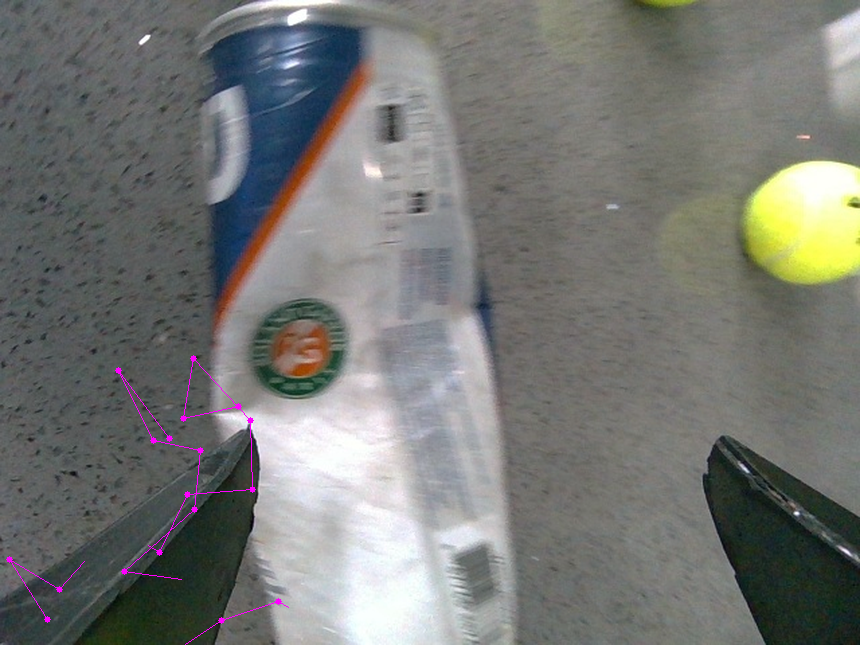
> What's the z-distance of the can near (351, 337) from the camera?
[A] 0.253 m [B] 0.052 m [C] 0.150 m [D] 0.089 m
C
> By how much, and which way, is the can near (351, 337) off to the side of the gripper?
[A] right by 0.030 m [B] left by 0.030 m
B
